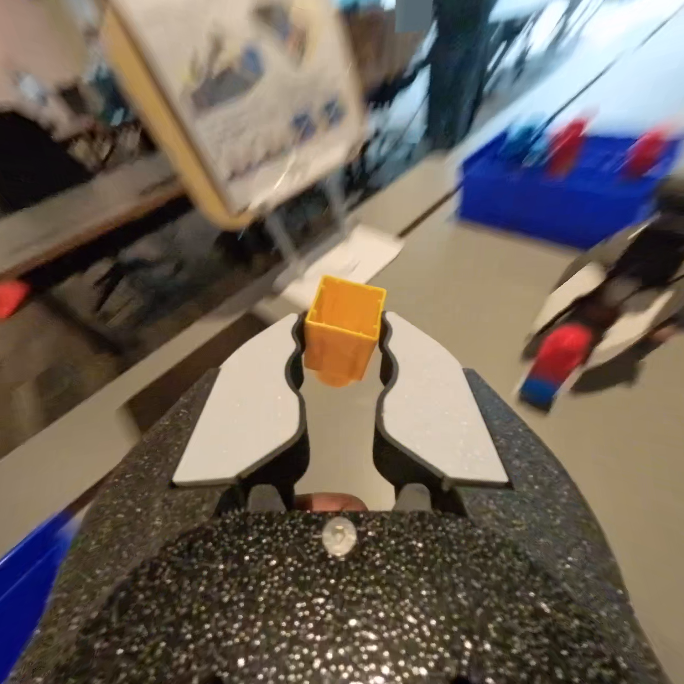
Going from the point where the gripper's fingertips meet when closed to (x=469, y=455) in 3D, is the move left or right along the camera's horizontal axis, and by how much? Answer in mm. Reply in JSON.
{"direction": "right", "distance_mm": 30}

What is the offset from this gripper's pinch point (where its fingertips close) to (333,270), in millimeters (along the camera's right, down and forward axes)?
(-16, -126, 404)

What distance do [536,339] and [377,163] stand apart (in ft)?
9.817

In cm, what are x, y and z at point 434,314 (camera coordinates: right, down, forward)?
(14.4, -4.3, 44.8)

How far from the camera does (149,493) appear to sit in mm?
59

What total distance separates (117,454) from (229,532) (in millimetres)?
454

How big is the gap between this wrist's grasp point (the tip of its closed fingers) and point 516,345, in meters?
0.339

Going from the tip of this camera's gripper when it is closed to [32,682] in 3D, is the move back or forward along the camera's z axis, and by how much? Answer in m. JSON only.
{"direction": "back", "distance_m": 0.106}

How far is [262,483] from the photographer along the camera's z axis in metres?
0.066

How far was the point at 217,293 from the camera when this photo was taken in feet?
6.446

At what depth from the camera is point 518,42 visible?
3.736m

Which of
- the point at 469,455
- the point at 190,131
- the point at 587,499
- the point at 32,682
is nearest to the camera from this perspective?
the point at 32,682

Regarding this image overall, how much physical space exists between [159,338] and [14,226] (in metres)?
0.789

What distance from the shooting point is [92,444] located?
1.321ft

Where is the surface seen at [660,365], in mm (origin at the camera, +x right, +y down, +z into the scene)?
(373, 27, 336)

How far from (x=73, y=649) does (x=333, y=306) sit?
0.121 metres

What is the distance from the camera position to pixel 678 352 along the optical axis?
1.123ft

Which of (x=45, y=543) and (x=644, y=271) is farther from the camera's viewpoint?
(x=644, y=271)

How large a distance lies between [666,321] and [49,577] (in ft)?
2.029

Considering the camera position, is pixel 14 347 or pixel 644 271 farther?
pixel 14 347

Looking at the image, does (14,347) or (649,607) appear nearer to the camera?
(649,607)

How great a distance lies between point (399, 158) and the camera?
2.828 metres

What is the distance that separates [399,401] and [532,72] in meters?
5.359

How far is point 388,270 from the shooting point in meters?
0.535

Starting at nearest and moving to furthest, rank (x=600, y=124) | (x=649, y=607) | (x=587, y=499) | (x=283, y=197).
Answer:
1. (x=649, y=607)
2. (x=587, y=499)
3. (x=283, y=197)
4. (x=600, y=124)

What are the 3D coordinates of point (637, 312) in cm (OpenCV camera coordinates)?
(29.8, -3.0, 28.9)

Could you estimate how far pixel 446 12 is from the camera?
5.984 ft
